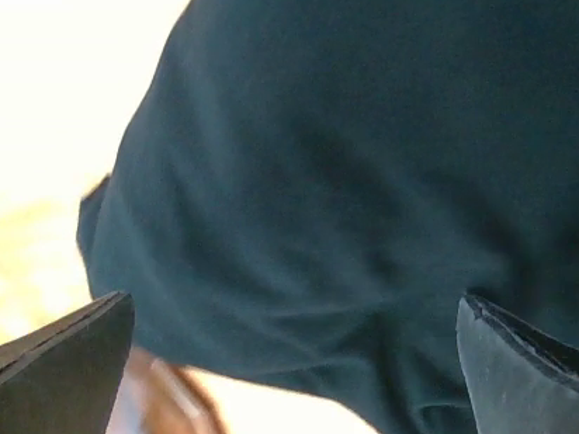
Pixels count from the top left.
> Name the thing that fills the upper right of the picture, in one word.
Fabric
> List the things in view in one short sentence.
A dark piece of fabric, two gripper fingers, a blurry brown object and a bright pale background are in view.
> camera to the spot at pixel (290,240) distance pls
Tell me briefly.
142 millimetres or so.
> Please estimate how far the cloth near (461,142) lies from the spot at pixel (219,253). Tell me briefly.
74 millimetres
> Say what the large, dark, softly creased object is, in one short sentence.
It is a piece of dark blue-green fabric.
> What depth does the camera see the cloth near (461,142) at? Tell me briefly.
The depth is 119 millimetres.
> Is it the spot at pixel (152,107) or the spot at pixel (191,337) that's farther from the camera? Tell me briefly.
The spot at pixel (191,337) is deeper.
